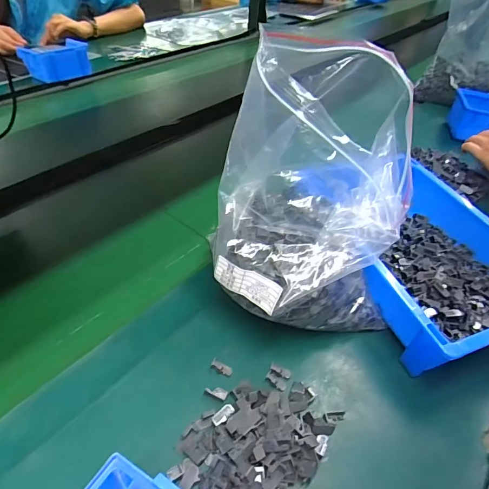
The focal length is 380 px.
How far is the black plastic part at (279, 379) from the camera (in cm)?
38.1
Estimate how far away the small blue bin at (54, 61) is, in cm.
89.5
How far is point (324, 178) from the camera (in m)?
0.297
